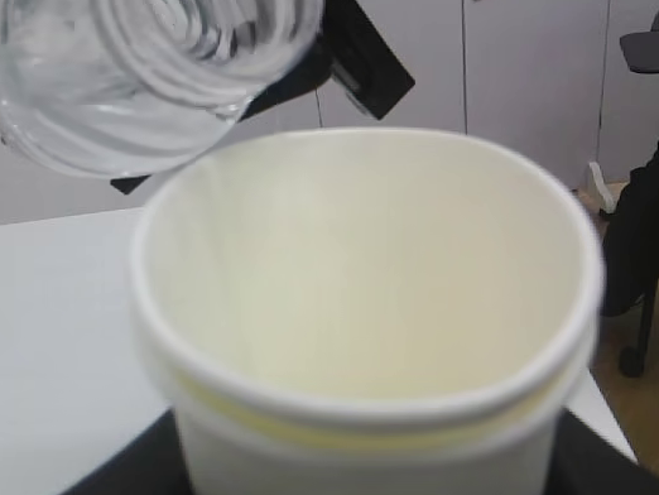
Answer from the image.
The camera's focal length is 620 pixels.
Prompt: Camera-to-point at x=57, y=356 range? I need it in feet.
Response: 1.3 ft.

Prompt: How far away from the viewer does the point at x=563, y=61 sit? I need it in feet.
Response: 5.6 ft.

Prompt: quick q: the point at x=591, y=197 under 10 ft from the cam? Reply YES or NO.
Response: YES.

